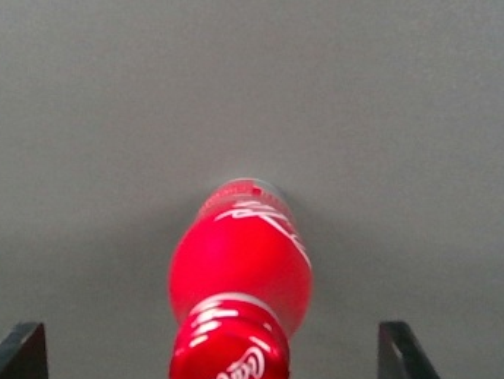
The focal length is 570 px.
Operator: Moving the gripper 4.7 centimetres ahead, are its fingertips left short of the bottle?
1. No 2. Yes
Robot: 1
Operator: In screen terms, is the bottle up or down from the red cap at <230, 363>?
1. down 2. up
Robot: 2
